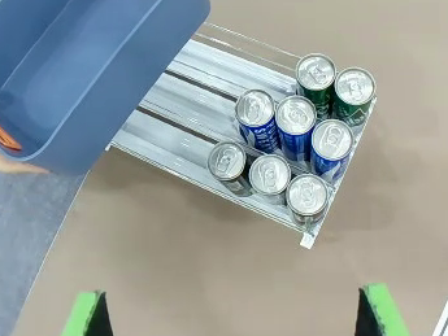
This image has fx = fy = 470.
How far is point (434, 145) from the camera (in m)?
0.676
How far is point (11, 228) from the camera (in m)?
1.692
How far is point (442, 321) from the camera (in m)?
0.722
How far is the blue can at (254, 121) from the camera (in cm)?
59.1
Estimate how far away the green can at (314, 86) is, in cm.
59.1
